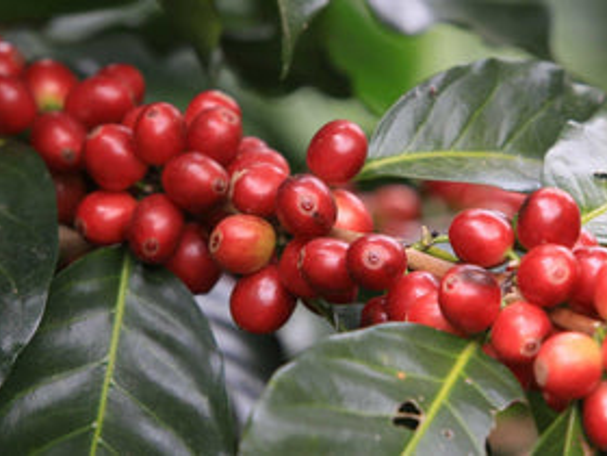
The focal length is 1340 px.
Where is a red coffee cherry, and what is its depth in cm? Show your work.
Location: (261, 302)
Edges: (252, 331), (272, 266)
Size in the image = sqrt((272 - 252)^2 + (331 - 266)^2) = 68 px
Physical size: about 1.6 cm
Depth = focal length * physical size / size in the image = 1340 * 1.6 / 68 = 31.5 cm
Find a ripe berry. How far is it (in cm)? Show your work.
Location: (471, 298)
Edges: (458, 266), (482, 331)
Size in the image = sqrt((482 - 458)^2 + (331 - 266)^2) = 69 px
Physical size: about 1.4 cm
Depth = focal length * physical size / size in the image = 1340 * 1.4 / 69 = 27.2 cm
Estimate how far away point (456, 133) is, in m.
0.346
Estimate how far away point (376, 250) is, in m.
0.284
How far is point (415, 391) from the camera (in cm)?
27.0
